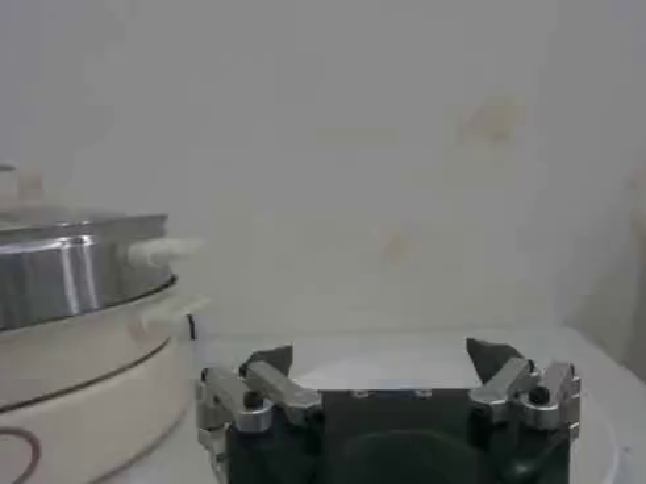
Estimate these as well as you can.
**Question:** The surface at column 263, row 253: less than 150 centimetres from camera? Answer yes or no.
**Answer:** yes

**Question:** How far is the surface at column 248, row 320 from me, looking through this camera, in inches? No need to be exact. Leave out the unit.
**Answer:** 29

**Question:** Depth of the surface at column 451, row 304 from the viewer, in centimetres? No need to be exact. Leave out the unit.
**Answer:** 66

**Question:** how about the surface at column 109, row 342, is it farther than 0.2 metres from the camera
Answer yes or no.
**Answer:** yes

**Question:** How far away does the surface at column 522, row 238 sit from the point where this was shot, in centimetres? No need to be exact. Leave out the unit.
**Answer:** 63

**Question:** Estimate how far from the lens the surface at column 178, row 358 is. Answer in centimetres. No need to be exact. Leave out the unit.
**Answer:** 47

